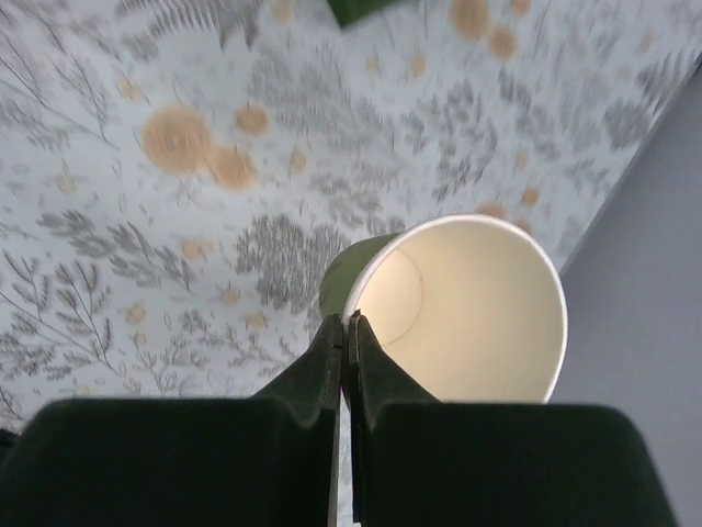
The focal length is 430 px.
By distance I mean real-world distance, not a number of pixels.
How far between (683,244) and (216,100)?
44.2 centimetres

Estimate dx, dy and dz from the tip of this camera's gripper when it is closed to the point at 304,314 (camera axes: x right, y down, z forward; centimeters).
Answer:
(-3.8, 2.0, 21.4)

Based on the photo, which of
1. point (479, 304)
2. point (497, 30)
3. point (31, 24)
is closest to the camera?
point (479, 304)

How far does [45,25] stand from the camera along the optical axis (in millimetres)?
265

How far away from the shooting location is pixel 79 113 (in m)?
0.280

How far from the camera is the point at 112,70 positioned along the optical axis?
28.2 centimetres

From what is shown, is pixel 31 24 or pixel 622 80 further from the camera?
pixel 622 80

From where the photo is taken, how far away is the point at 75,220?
0.290 m

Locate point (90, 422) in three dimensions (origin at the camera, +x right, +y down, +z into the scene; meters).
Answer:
(-0.020, 0.012, 0.033)

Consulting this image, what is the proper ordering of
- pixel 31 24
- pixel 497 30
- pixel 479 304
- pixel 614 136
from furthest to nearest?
pixel 614 136 → pixel 497 30 → pixel 31 24 → pixel 479 304

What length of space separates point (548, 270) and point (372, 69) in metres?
0.257

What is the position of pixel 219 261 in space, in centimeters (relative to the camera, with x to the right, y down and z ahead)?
(-10.1, -0.5, 33.0)

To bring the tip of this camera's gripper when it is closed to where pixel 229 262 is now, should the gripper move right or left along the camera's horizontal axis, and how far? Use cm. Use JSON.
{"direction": "left", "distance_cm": 9.3}

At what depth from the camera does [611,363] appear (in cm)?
40.4

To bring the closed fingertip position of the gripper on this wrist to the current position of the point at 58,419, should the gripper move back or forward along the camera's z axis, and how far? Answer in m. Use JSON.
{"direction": "back", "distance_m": 0.116}

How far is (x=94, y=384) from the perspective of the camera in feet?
1.030

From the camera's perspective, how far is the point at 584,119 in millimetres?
431

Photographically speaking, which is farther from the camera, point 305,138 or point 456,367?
point 305,138

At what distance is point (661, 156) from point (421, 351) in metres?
0.446

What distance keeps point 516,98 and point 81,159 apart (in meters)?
0.362

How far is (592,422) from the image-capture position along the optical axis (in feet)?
0.109

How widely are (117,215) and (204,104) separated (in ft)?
0.325

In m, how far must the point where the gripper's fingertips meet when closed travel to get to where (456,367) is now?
0.074

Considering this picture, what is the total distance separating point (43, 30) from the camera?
265mm

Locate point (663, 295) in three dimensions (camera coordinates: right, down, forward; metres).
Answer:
(0.294, 0.026, 0.402)

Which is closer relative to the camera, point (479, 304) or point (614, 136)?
point (479, 304)

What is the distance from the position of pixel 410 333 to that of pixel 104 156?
9.24 inches
